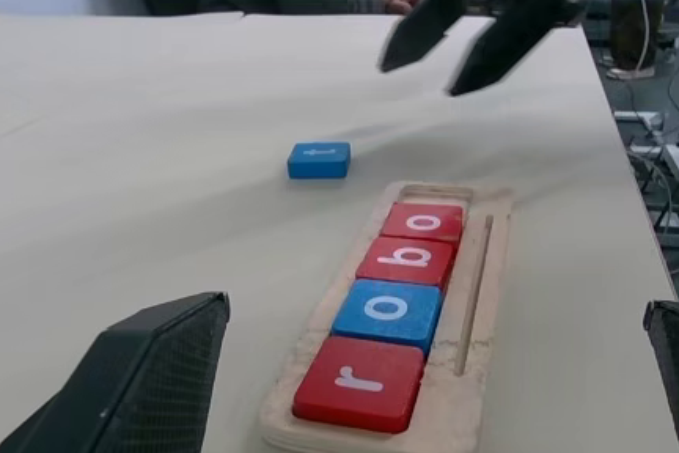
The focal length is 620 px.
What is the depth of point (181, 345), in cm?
8.1
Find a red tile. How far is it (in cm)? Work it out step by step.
Position in the image: (360, 383)
Opposite edges: (307, 376), (417, 392)
Apparent span = √((417 − 307)² + (392 − 376)²) = 111 px
Actual span ≈ 3.0 cm
Depth = focal length × actual span / apparent span = 620 × 3.0 / 111 = 16.8 cm
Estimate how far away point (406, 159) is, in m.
0.326
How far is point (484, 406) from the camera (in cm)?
17.0
